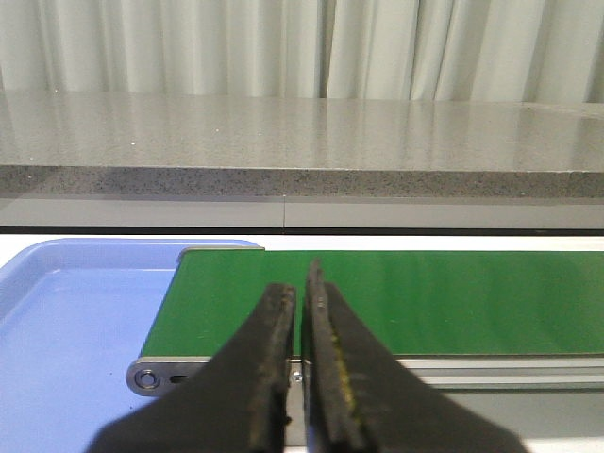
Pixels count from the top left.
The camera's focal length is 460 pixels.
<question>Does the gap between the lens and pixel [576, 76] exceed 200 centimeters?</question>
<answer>no</answer>
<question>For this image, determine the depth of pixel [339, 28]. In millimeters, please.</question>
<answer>Its depth is about 1136 millimeters.</answer>
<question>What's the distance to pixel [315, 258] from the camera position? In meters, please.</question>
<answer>0.424 meters or so.</answer>
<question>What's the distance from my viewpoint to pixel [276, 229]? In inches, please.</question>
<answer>Somewhere near 25.1 inches.</answer>
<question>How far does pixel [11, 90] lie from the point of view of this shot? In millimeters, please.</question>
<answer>Maybe 1143 millimeters.</answer>
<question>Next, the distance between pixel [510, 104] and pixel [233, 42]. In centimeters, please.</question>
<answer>Estimated: 70.4 centimeters.</answer>
